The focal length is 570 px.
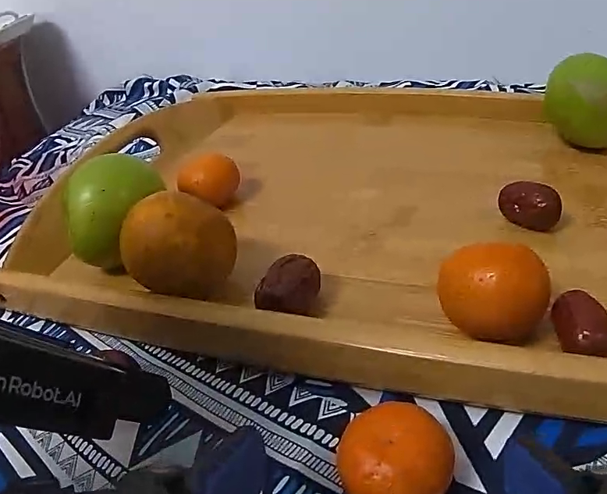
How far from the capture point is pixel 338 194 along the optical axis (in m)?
0.318

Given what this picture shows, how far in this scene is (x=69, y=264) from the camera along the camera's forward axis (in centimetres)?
31.4

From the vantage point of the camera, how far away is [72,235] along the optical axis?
27.2cm

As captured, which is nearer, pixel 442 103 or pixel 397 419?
pixel 397 419

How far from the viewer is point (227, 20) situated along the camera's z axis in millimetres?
615

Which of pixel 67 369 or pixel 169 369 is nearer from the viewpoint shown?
pixel 67 369

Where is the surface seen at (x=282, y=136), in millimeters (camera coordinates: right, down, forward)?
(-16, -77, 402)

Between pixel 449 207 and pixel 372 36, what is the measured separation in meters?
0.338

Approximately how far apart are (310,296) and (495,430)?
0.089 metres

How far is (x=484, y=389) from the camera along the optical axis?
0.591 ft

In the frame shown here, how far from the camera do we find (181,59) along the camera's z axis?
0.667 meters

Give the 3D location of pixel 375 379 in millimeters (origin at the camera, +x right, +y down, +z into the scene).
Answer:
(25, 47, 200)

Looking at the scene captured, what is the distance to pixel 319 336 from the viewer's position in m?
0.198

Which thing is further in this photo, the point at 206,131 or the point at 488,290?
the point at 206,131

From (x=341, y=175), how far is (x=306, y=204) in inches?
1.38

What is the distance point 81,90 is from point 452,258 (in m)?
0.700

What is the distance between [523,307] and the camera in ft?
0.602
